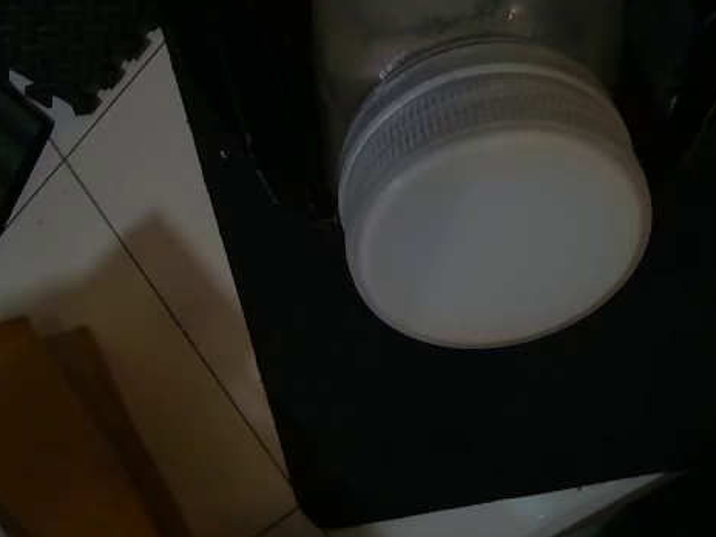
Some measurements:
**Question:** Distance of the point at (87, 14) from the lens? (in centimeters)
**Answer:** 74.3

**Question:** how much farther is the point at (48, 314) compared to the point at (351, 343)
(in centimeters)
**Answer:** 16.7

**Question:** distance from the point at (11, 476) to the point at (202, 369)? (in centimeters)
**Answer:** 24.8

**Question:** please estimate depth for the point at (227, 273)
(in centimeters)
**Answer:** 76.0

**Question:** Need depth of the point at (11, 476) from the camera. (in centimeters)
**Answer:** 57.7

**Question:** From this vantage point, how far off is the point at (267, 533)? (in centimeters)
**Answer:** 76.5

